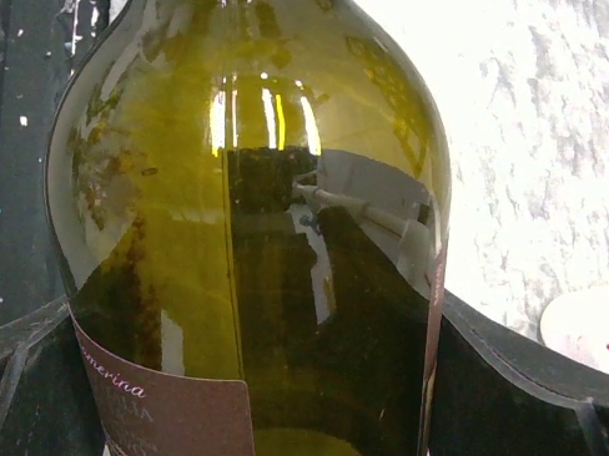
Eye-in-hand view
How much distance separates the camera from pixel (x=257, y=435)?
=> around 0.086 meters
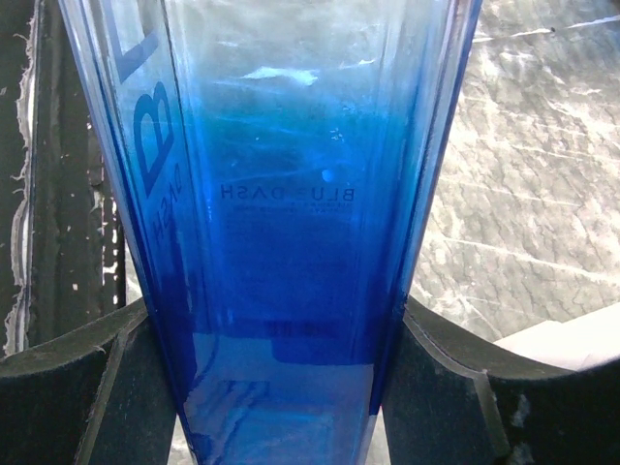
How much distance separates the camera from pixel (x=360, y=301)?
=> around 0.090 meters
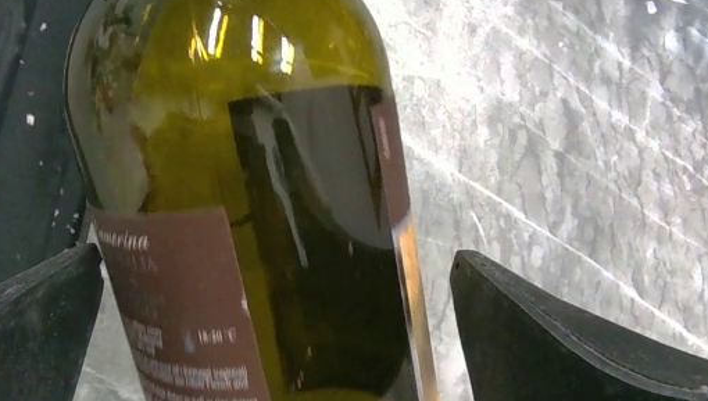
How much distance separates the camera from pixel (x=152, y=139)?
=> around 0.114 meters
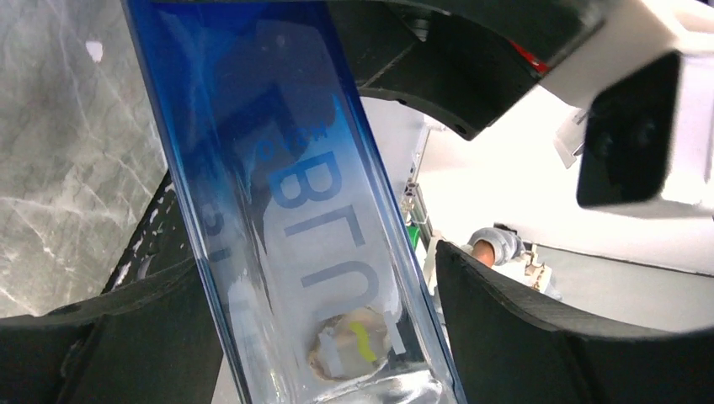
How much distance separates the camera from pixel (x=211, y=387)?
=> around 0.115 meters
